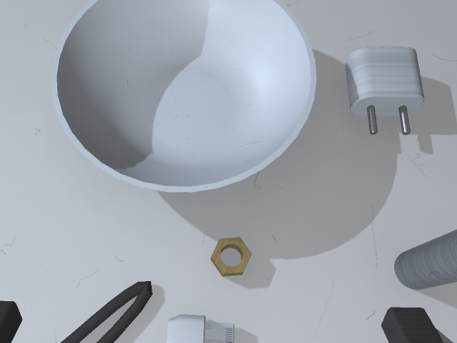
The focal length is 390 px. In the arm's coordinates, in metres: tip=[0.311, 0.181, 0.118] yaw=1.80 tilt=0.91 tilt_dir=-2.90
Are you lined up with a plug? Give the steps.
Plug: pixel (198, 334)
Spot straight below the gripper: (204, 323)
Gap right in the picture ~ -0.003 m
Gap up in the picture ~ -0.005 m
Picture right, in the arm's axes = (cos(yaw), sin(yaw)) = (cos(1.80), sin(1.80)) = (-0.227, 0.974)
Picture up, in the arm's axes = (-sin(yaw), cos(yaw)) = (-0.974, -0.227)
Move = gap right * picture right + gap up * picture up = -0.003 * (-0.227, 0.974) + (-0.005) * (-0.974, -0.227) = (0.006, -0.002) m
New position = tip + move = (0.311, 0.181) + (0.006, -0.002) = (0.317, 0.179) m
Length of the move = sqrt(0.006**2 + (-0.002)**2) = 0.006 m
Lined up (within 0.02 m)? 0.006 < 0.02, so yes
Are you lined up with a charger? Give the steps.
Charger: pixel (384, 84)
Spot straight below the gripper: (204, 323)
Gap right in the picture ~ 0.102 m
Gap up in the picture ~ 0.135 m
Picture right, in the arm's axes = (cos(yaw), sin(yaw)) = (cos(1.80), sin(1.80)) = (-0.227, 0.974)
Picture up, in the arm's axes = (-sin(yaw), cos(yaw)) = (-0.974, -0.227)
Move = gap right * picture right + gap up * picture up = 0.102 * (-0.227, 0.974) + 0.135 * (-0.974, -0.227) = (-0.155, 0.069) m
New position = tip + move = (0.311, 0.181) + (-0.155, 0.069) = (0.156, 0.250) m
Length of the move = sqrt((-0.155)**2 + 0.069**2) = 0.170 m
Lined up (within 0.02 m)? 0.170 >= 0.02, so no
